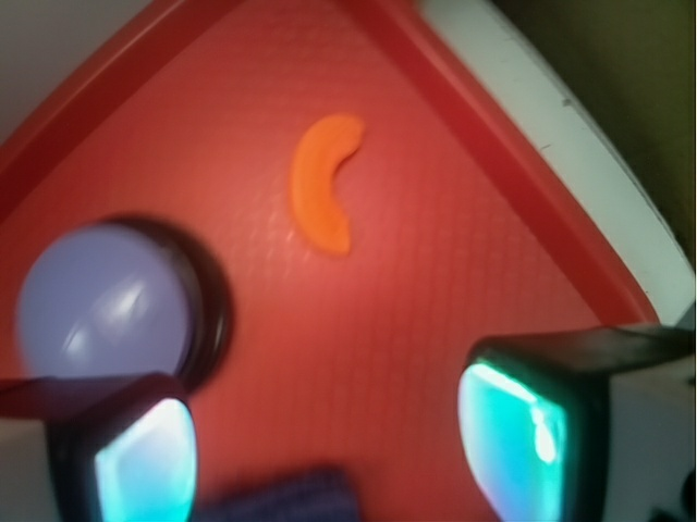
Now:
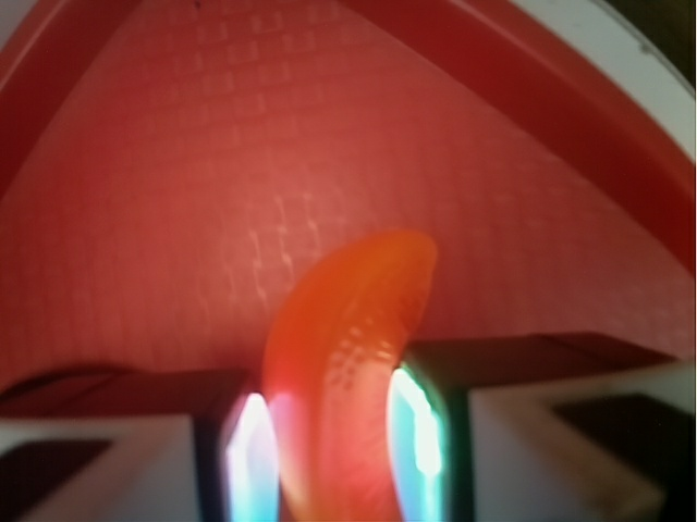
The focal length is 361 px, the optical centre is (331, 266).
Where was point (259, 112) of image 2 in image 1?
[296, 91]
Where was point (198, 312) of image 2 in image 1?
[232, 202]
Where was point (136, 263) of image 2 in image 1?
[201, 165]
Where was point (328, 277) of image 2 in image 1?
[314, 196]
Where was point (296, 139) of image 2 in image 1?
[315, 113]
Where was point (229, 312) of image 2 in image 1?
[250, 206]
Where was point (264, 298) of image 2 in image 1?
[273, 203]
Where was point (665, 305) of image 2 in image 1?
[525, 268]
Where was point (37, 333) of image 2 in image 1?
[126, 194]
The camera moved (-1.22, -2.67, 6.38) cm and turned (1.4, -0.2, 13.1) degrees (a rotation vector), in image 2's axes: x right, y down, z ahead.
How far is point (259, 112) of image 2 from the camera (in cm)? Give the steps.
Same point in image 1: (296, 91)
Lens distortion: small
Without the rotation = (296, 91) rotated by (-1.4, 0.2, -13.1) degrees = (260, 114)
Parallax in y = 114 − 112 = 2 px, too small to triangulate
Depth ≈ 9.9 cm
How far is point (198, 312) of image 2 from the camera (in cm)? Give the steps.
Same point in image 1: (232, 202)
Lens distortion: small
Without the rotation = (232, 202) rotated by (-1.4, 0.2, -13.1) degrees = (223, 235)
Parallax in y = 235 − 312 = -77 px
Pixels from centre = 235 − 266 = -31 px
Depth = (focal length × move down − pixels from centre × move ahead) ÷ parallax = (361 × (-2.67) − (-31) × 6.38) ÷ (-77) = (-963.87 − (-197.78)) ÷ (-77) = -766.09 ÷ (-77) = 9.9 cm
